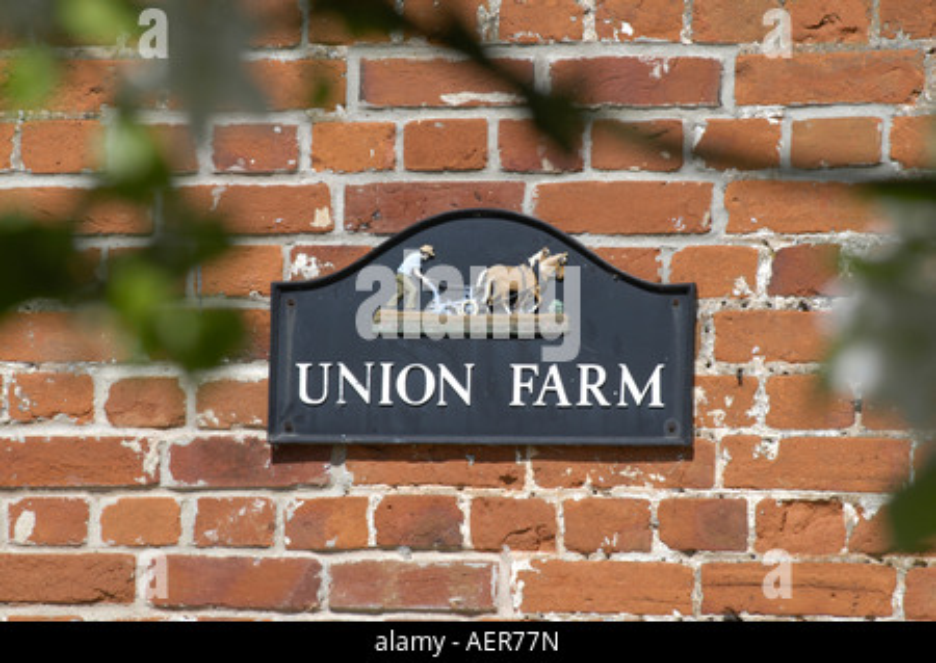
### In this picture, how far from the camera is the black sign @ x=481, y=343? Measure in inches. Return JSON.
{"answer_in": 89.3}

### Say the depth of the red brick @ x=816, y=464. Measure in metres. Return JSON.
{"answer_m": 2.220}

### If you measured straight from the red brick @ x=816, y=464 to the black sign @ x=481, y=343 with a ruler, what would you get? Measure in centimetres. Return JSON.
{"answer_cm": 43.5}

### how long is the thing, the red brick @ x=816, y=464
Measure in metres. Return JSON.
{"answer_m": 0.218}

